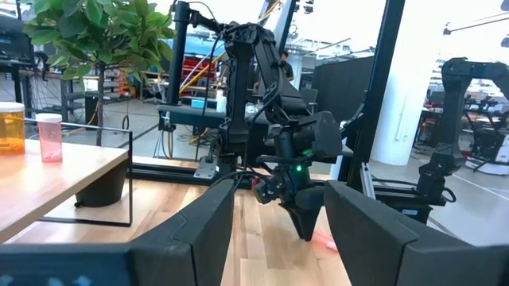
Operator: What side-to-side motion aligns the claw with the yellow bottle at pixel (11, 108) in mm? Return JSON. Count right as positive.
Robot: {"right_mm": -337}
Operator: how far ahead along the gripper direction is the yellow bottle at pixel (11, 108)
Report lengths in mm. Return JSON.
Robot: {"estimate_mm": 238}
